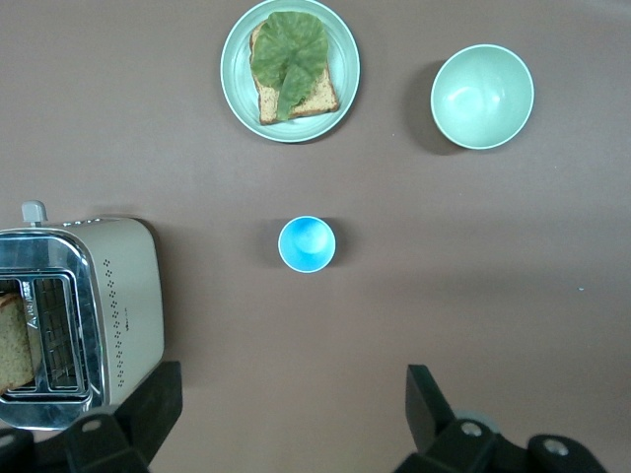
Operator: How much distance separates the camera from point <26, 445>? Reply in plain English.
Robot: 9.8 cm from the camera.
Operator: What's the z-distance of point <391, 419> from the camera? Reply in plain English.
Robot: 63.3 cm from the camera.
Operator: Estimate the distance that separates point <167, 125> and point <61, 354>. Reply in plain English.
Robot: The distance is about 34.7 cm.
Operator: Length of the straight line joining point <521, 78> and point <26, 445>? Reply in plain English.
Robot: ~60.1 cm
Operator: Please report the distance between the lens and point <60, 200>. Reply in plain English.
Robot: Roughly 60.4 cm.
Operator: What's the distance to point <61, 354> from the camera position? Reply in plain English.
Robot: About 46.8 cm from the camera.
Operator: Quick one: point <334, 318> or point <521, 78>, which is farther out from the camera? Reply in plain English.
Robot: Point <334, 318>.
